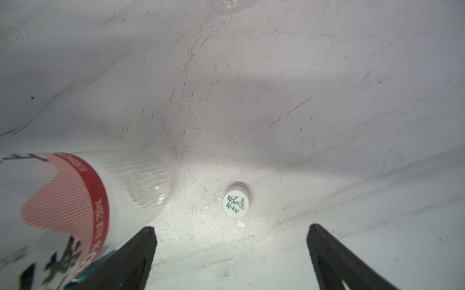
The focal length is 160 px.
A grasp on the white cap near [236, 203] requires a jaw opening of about 3 centimetres.
